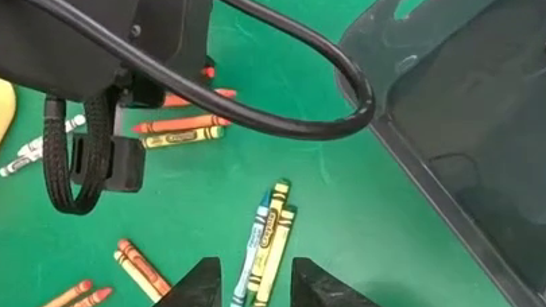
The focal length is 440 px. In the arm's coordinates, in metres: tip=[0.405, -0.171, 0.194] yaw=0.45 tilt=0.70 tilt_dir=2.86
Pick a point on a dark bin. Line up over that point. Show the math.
Dark bin: pixel (495, 171)
Where the gripper would land: (402, 261)
Gap right in the image ~ 0.050 m
Gap up in the image ~ 0.051 m
Image right, in the arm's axes = (cos(yaw), sin(yaw)) = (cos(0.45), sin(0.45)) = (0.900, 0.435)
Image up, in the arm's axes = (-sin(yaw), cos(yaw)) = (-0.435, 0.900)
Move = gap right * image right + gap up * image up = 0.050 * (0.900, 0.435) + 0.051 * (-0.435, 0.900) = (0.023, 0.068) m
New position = tip + move = (0.405, -0.171) + (0.023, 0.068) = (0.428, -0.103) m
Distance to move = sqrt(0.023**2 + 0.068**2) = 0.072 m
Already lined up (within 0.02 m)? 0.072 >= 0.02, so no
